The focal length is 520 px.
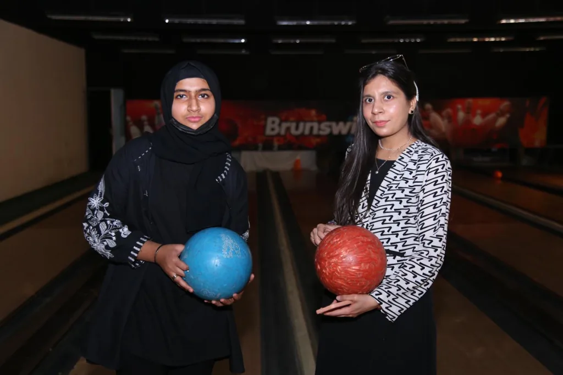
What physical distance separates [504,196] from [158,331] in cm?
689

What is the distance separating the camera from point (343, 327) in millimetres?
1429

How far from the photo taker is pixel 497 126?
11.1m

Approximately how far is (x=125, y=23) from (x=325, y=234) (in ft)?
21.2

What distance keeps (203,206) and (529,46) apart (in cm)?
1118

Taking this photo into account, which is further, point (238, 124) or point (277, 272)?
point (238, 124)

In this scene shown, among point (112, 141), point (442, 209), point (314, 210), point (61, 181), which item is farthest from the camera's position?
point (112, 141)

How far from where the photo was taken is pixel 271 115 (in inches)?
427

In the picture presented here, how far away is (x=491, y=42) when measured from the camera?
10.4m

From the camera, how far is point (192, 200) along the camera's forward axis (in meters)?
1.41

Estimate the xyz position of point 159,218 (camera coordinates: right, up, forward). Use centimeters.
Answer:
(-34, -8, 142)

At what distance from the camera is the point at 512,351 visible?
2.78m

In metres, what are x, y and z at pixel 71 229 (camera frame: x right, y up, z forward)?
(-2.15, -0.43, 5.29)

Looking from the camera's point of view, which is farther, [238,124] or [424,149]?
[238,124]

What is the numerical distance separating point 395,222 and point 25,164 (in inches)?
284

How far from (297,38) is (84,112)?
4314mm

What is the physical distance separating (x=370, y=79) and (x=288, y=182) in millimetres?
7697

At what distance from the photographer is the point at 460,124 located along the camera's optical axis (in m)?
11.0

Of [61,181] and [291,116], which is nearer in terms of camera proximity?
[61,181]

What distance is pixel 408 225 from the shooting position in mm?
1346

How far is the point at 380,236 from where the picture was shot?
4.53 feet

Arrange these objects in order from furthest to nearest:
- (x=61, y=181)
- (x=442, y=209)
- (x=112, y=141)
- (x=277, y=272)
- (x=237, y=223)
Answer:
1. (x=112, y=141)
2. (x=61, y=181)
3. (x=277, y=272)
4. (x=237, y=223)
5. (x=442, y=209)

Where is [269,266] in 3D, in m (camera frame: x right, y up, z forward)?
(-0.10, -0.66, 4.33)
